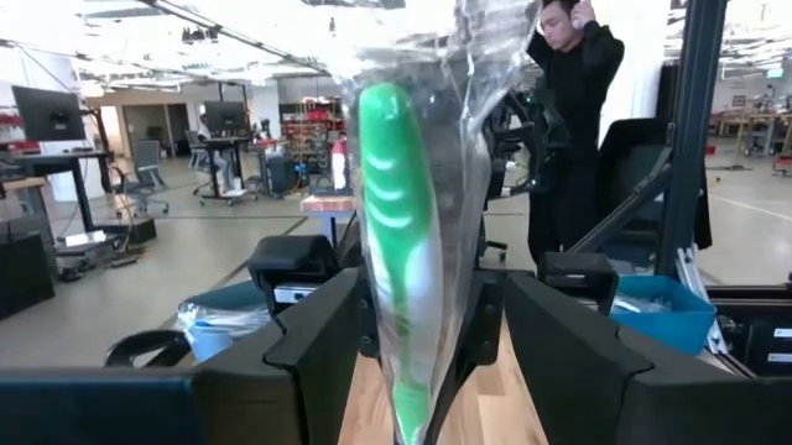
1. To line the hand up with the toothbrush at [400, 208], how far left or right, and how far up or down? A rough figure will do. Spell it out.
Ten millimetres left; thirty-four millimetres up
